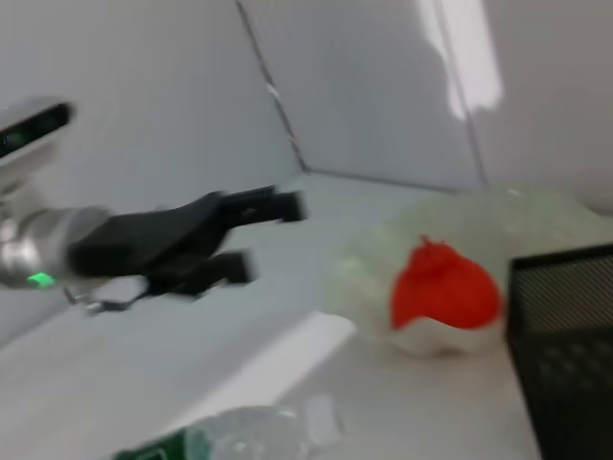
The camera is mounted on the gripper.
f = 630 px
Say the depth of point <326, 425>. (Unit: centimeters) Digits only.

43.1

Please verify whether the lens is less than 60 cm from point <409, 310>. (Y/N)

Y

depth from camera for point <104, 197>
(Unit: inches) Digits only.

35.3

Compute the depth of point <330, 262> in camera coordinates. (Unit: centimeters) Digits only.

70.2

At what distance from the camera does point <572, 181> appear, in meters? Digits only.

0.588

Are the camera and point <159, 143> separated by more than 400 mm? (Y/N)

Y

